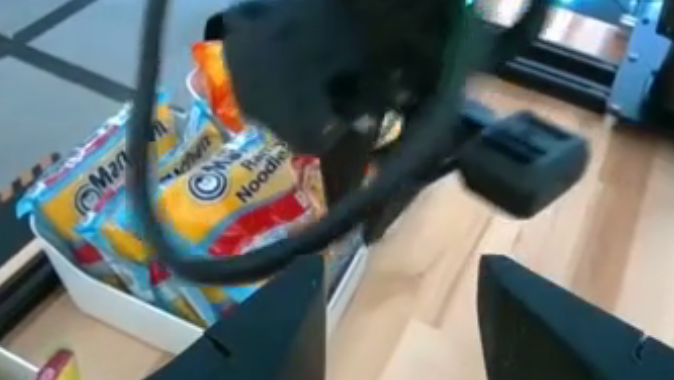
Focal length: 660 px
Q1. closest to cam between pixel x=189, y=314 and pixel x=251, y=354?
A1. pixel x=251, y=354

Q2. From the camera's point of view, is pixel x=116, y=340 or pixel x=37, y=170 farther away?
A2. pixel x=37, y=170

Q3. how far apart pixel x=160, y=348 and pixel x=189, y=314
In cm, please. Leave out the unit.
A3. 5

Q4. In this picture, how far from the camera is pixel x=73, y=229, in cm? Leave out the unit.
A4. 39

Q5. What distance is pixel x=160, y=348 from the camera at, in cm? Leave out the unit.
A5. 44

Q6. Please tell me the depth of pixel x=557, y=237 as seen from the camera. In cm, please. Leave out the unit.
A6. 54

